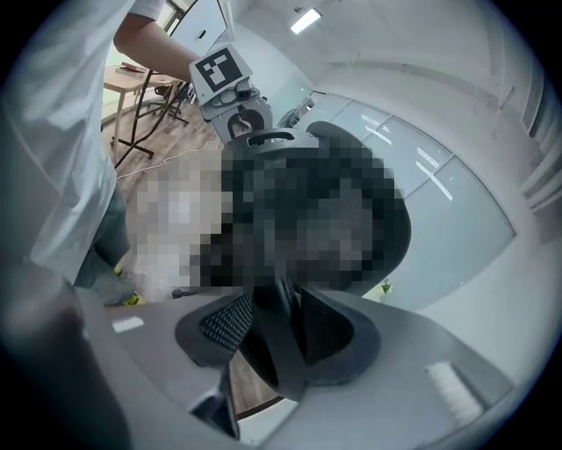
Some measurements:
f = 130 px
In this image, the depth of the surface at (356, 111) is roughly 1.8 metres.
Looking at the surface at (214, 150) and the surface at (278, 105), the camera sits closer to the surface at (214, 150).
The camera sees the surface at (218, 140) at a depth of 2.1 metres.
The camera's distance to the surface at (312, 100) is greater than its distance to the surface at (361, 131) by 1.3 metres.
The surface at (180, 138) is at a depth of 1.5 metres.
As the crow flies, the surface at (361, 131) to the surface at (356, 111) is 0.6 metres.
